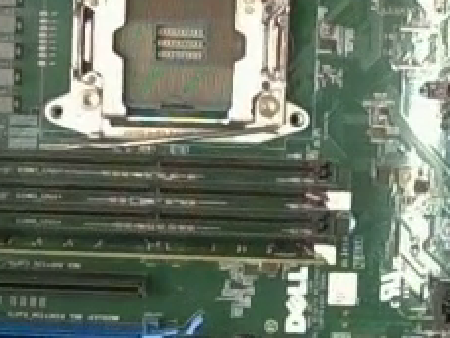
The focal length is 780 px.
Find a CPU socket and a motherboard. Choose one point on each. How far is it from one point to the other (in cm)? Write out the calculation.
CPU socket: at (182, 28), depth ≈ 30.7 cm
Motherboard: at (143, 101), depth ≈ 30.7 cm
Difference across the image ≈ 3.3 cm
Depth difference = 30.7 - 30.7 = 0.0 cm
Total distance = √(difference across the image² + depth difference²) = √(3.3² + 0.0²) = 3.3 cm
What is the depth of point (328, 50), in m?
0.311
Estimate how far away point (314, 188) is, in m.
0.306
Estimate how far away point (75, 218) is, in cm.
30.8
